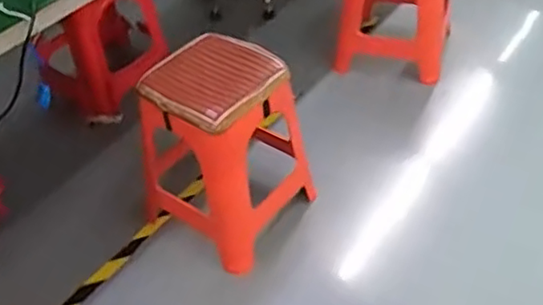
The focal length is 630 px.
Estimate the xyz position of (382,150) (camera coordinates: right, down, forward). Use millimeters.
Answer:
(424, -8, 2408)

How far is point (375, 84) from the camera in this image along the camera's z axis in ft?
7.676

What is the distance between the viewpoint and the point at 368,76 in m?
2.330

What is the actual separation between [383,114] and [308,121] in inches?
11.24

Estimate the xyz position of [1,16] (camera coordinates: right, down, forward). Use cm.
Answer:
(-52.7, -26.5, 122.7)

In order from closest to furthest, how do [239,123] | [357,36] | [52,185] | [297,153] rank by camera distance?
[239,123], [297,153], [52,185], [357,36]

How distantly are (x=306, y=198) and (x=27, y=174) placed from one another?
0.864 m

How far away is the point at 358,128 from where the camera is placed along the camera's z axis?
7.838 ft

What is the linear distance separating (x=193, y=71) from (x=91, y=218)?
62.9 centimetres

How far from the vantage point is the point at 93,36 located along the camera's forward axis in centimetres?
196.1

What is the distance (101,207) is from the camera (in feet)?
6.299

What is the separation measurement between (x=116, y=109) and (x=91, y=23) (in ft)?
1.036

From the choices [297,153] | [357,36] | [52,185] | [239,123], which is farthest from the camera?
[357,36]

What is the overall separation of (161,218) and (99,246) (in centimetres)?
25.7

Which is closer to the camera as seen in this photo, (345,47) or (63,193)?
(63,193)

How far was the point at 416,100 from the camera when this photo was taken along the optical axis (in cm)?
235.4

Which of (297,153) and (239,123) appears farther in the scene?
(297,153)

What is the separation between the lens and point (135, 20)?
243.3 cm

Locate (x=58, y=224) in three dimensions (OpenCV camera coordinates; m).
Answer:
(-0.634, 0.214, 1.877)

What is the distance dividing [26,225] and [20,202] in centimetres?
12.2

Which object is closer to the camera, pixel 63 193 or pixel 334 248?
pixel 63 193

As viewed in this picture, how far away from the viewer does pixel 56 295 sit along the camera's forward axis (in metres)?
1.863

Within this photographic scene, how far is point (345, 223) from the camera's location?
248.0 centimetres
